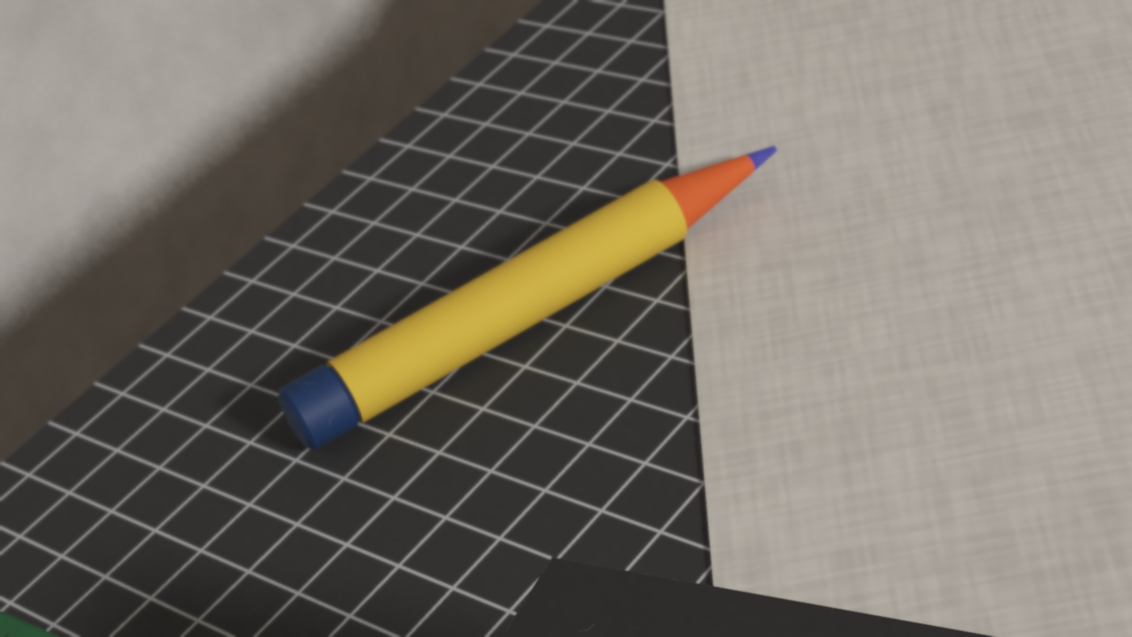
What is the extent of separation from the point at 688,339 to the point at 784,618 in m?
0.149

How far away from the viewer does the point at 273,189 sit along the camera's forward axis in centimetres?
68.0

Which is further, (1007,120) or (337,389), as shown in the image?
(1007,120)

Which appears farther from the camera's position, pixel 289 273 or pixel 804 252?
pixel 289 273

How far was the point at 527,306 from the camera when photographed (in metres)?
0.390

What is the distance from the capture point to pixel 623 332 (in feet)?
1.282

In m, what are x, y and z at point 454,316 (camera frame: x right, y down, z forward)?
(-0.020, 0.000, 0.386)

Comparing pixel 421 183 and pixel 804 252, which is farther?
pixel 421 183

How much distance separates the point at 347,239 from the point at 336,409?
69mm

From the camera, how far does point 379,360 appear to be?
38.2cm

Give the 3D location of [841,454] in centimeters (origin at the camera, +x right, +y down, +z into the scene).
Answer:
(4.5, 2.2, 34.8)

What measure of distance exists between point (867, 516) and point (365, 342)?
10.2 centimetres

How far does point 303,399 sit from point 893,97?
0.450 feet

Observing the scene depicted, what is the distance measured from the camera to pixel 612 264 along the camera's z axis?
1.298 feet

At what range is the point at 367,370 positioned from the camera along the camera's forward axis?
1.249 ft

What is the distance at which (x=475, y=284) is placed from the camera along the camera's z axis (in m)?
0.391

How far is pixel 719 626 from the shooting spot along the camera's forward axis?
0.239 m
